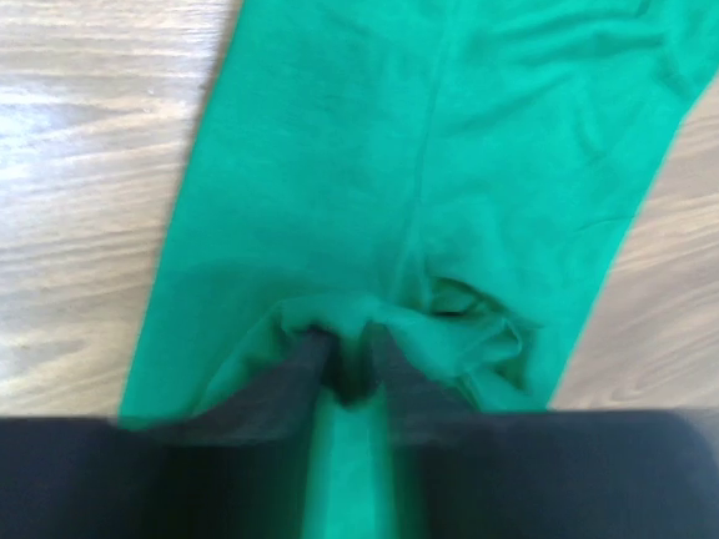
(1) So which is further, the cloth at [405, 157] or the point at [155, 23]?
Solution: My answer is the cloth at [405, 157].
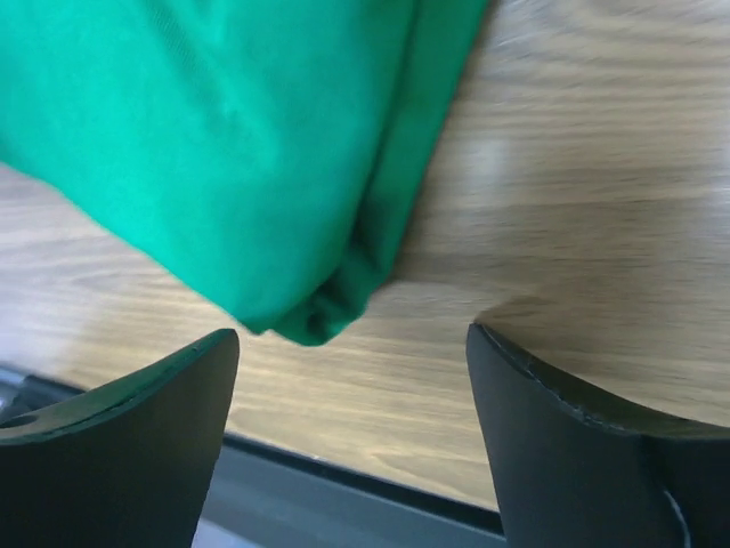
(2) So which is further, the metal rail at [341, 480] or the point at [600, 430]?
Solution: My answer is the metal rail at [341, 480].
